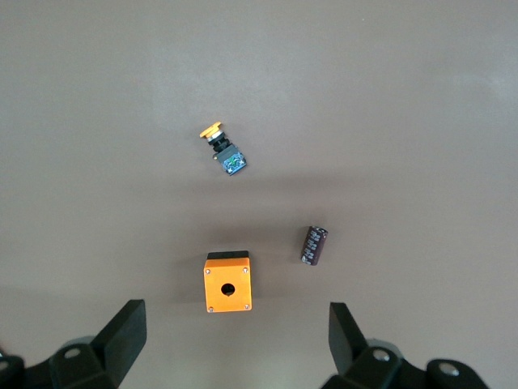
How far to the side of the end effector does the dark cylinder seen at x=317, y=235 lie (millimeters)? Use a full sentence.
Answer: Lining my fingers up with the dark cylinder seen at x=317, y=235 takes a sideways move of 109 millimetres to the right.
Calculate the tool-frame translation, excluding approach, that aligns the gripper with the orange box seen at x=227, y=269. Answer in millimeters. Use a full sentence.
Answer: Aligning the claw with the orange box seen at x=227, y=269 in the gripper frame takes 38 millimetres to the left and 94 millimetres down.
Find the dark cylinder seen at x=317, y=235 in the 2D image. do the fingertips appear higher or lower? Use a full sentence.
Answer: The fingertips are lower in the 2D image.
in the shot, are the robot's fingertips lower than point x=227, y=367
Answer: No.
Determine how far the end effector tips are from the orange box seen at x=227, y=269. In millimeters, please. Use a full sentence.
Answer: Measured from the fingertips, the orange box is 337 millimetres away.
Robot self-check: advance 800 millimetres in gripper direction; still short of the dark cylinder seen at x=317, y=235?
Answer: No.
